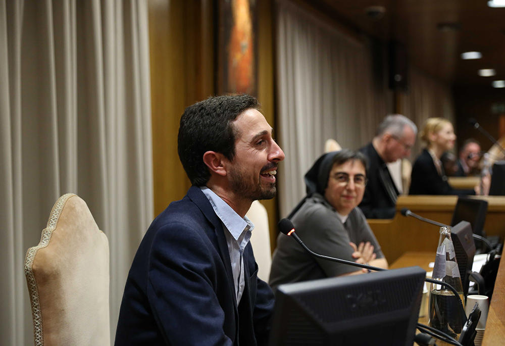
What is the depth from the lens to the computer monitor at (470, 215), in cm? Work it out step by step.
Edge pixels: (481, 199), (473, 233)
True span parallel to the image plane ~ 16.3 cm
Span in the image = sqrt((481 - 473)**2 + (233 - 199)**2) = 35 px
Focal length ~ 510 px
Depth = focal length * true span / span in the image = 510 * 16.3 / 35 = 237.5 cm
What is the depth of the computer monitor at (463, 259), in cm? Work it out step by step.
Edge pixels: (451, 227), (466, 295)
True span parallel to the image plane ~ 22.3 cm
Span in the image = sqrt((466 - 451)**2 + (295 - 227)**2) = 70 px
Depth = focal length * true span / span in the image = 510 * 22.3 / 70 = 162.5 cm
